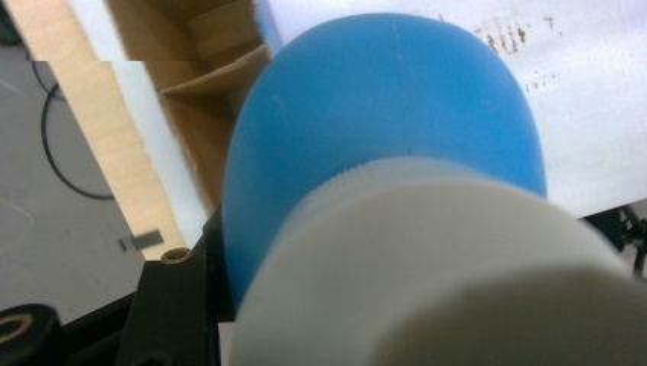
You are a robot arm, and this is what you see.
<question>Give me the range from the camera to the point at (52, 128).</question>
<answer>110.8 centimetres</answer>
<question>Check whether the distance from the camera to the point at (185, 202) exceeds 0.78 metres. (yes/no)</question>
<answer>No</answer>
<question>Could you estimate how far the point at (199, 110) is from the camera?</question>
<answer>31.4 centimetres</answer>
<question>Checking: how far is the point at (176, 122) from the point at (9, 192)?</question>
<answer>134.8 centimetres</answer>
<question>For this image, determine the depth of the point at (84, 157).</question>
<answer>112.3 centimetres</answer>
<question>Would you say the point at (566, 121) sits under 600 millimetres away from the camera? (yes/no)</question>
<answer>Yes</answer>
